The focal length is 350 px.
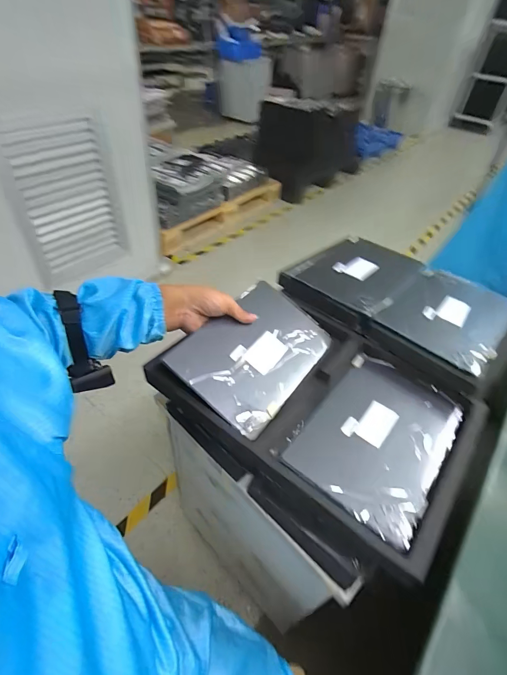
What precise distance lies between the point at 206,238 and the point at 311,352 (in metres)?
1.748

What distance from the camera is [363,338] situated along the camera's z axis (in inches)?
23.46

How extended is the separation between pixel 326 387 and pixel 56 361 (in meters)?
0.369

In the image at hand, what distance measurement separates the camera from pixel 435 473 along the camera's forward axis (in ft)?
1.439

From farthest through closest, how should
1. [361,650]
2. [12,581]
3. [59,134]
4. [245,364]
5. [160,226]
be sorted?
1. [160,226]
2. [59,134]
3. [361,650]
4. [245,364]
5. [12,581]

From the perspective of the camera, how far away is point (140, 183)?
1481 mm

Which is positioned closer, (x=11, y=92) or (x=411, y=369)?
(x=411, y=369)

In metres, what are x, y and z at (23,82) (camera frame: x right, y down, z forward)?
(-0.665, -0.735, 1.029)

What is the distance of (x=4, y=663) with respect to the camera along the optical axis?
0.678 ft

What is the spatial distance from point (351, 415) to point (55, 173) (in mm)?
1315

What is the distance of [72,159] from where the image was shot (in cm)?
125.4

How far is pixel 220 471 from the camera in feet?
1.807

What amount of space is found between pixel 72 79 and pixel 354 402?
119.6cm

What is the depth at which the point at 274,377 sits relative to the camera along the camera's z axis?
20.49 inches

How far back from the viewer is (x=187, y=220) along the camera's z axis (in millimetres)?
1958

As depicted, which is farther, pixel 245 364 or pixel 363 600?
pixel 363 600

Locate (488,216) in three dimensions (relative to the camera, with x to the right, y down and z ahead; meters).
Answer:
(0.730, -0.372, 1.112)

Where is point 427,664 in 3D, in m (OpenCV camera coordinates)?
(0.158, 0.298, 0.305)

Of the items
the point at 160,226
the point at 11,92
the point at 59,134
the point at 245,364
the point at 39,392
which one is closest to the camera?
the point at 39,392

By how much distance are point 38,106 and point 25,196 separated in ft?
0.950

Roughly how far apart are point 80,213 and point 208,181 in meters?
0.824

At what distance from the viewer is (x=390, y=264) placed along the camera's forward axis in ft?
2.365

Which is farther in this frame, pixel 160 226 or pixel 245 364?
pixel 160 226
